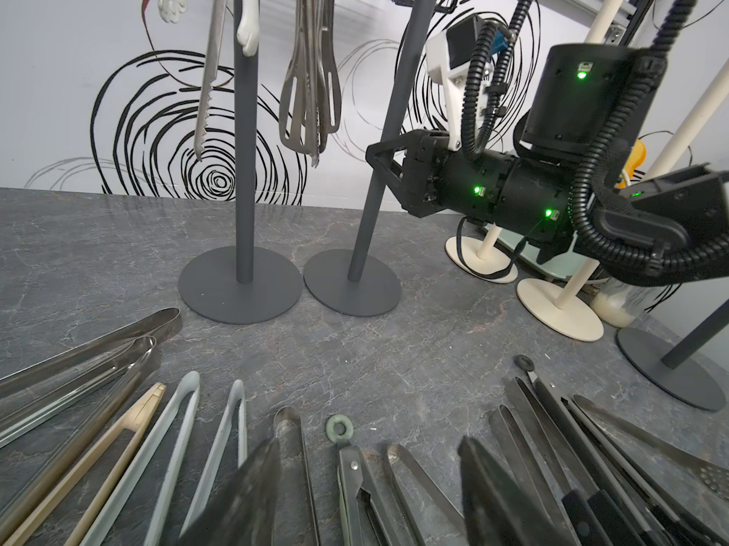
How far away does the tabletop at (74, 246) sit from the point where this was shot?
14.1 inches
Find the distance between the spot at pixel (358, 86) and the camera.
21.1 inches
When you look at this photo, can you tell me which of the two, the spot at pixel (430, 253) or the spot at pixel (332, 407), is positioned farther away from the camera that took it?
The spot at pixel (430, 253)
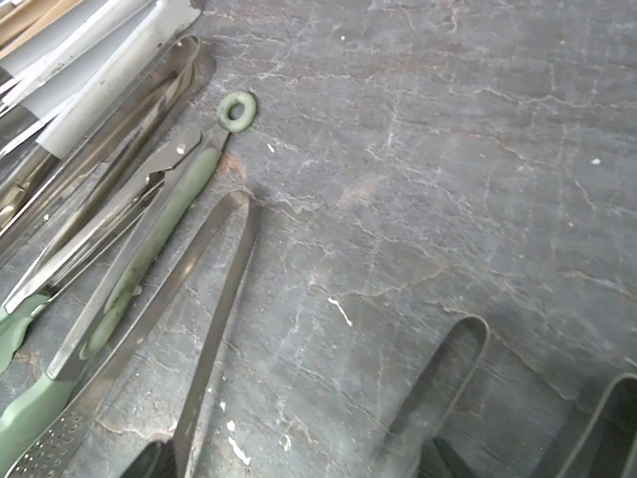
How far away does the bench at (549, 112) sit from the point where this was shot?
7.5 inches
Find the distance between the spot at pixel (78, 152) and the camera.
9.6 inches
